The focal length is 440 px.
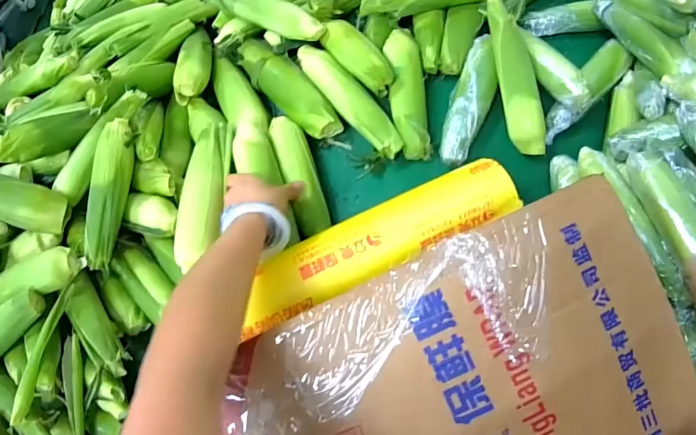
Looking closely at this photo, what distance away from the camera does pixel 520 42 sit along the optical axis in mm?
535

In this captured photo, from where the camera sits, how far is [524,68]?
536mm

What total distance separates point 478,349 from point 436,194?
0.21m

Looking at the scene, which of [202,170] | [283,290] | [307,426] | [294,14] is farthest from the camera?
[294,14]

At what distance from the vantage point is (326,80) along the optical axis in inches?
24.18

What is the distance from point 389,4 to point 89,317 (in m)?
0.61

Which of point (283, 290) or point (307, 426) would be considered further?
point (283, 290)

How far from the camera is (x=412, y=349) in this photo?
336mm

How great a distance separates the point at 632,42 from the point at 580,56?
12.3 centimetres

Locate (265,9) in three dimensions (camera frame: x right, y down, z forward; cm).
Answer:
(-12.6, -31.9, 60.5)

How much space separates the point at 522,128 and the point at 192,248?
452mm

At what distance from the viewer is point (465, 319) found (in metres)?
0.34

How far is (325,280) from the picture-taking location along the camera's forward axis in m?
0.46

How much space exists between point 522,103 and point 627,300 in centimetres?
31.7

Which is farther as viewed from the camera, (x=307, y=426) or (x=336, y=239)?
(x=336, y=239)

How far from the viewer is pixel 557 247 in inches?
13.32

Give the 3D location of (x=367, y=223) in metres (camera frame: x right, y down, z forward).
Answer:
(0.022, 0.007, 0.478)

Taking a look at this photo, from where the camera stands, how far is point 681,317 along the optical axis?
0.36 m

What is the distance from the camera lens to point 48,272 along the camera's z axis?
488 millimetres

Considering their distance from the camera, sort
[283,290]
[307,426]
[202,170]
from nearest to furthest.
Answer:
[307,426] < [283,290] < [202,170]

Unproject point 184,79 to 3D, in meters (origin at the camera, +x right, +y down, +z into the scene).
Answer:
(-0.245, -0.213, 0.604)

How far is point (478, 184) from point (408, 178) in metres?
0.13
